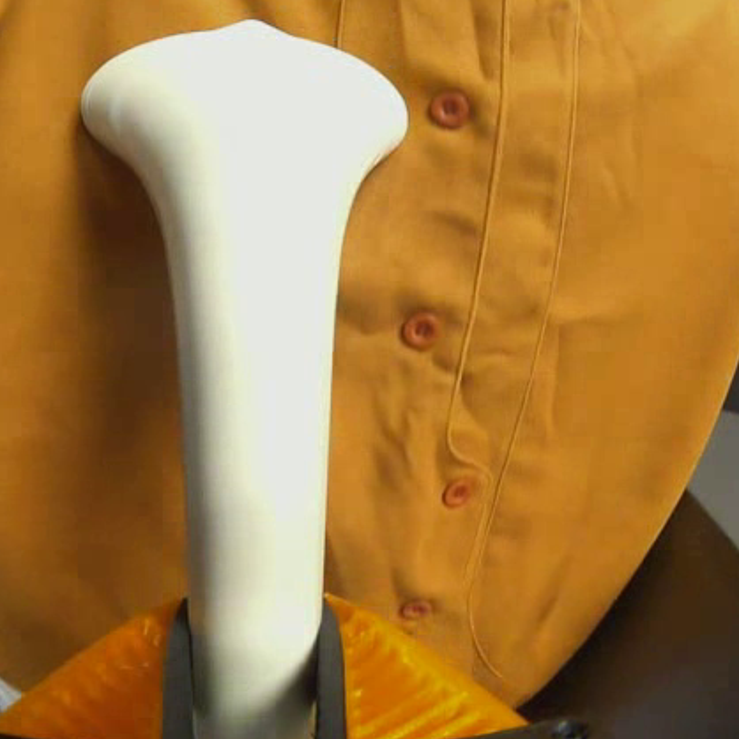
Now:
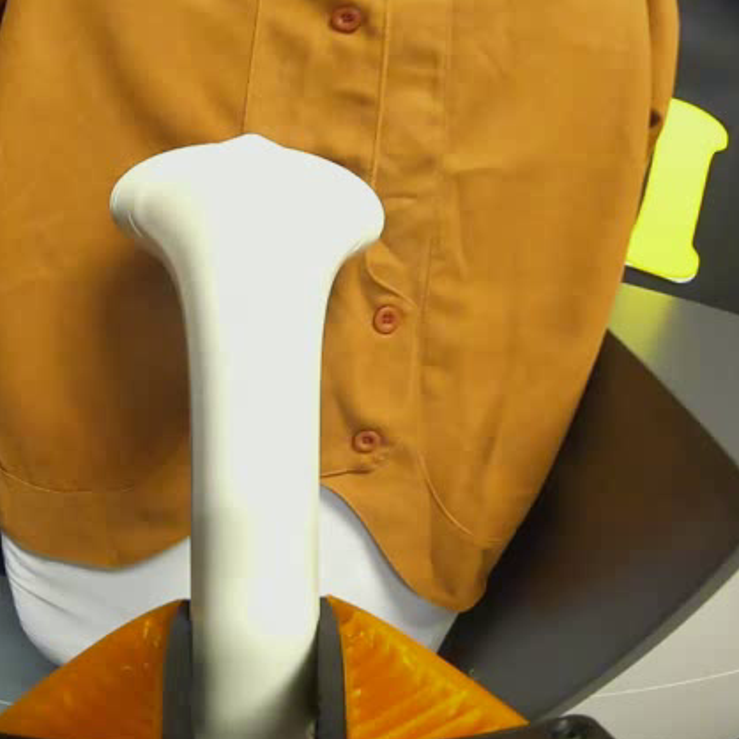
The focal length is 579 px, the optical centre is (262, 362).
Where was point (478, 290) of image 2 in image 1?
[560, 454]
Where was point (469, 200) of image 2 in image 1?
[567, 357]
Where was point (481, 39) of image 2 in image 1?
[605, 147]
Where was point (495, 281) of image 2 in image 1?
[580, 443]
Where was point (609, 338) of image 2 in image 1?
[683, 497]
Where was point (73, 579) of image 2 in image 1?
hidden
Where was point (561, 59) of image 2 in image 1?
[684, 176]
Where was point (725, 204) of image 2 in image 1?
out of view
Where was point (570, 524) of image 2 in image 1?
[615, 683]
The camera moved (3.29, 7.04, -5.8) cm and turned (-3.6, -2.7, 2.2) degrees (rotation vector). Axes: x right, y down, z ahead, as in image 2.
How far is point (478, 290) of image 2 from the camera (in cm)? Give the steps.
Same point in image 1: (560, 454)
Lens distortion: too large to triangulate
Depth by eye ≈ 28.6 cm
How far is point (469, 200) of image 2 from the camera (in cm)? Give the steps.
Same point in image 1: (567, 357)
Lens distortion: too large to triangulate
Depth by eye ≈ 26.9 cm
